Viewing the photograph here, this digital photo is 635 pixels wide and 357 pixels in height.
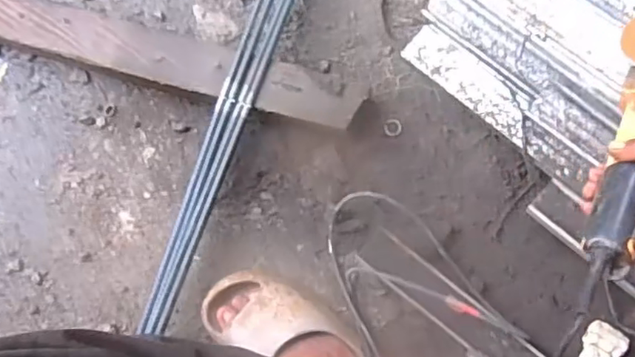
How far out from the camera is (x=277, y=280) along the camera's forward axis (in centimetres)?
75.6

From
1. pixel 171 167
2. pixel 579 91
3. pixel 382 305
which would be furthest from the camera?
pixel 171 167

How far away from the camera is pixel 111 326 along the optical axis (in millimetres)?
830

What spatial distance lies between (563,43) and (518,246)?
25.3cm

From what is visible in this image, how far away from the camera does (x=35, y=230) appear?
0.91 meters

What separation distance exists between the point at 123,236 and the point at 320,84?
355 millimetres

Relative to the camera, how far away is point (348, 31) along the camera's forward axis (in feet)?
2.80

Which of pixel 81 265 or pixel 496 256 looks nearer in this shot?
pixel 496 256

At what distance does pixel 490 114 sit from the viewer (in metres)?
0.71

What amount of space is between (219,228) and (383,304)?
25.1cm

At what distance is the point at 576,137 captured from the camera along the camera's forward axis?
26.76 inches

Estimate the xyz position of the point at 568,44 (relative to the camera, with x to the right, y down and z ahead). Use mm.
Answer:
(305, -159, 714)

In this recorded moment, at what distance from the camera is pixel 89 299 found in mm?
854

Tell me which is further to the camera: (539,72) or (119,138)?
(119,138)

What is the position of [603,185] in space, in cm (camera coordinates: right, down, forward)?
(27.8, 0.7, 55.4)

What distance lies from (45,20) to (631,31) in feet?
2.52

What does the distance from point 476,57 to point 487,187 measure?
0.16 m

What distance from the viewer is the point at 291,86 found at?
0.78 m

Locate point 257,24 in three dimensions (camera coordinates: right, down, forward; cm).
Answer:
(-7.7, -20.1, 81.6)

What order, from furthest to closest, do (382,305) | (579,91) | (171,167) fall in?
(171,167) > (382,305) > (579,91)

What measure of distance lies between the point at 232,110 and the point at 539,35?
0.40m

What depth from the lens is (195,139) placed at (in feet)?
2.76

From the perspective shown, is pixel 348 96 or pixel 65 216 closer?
pixel 348 96
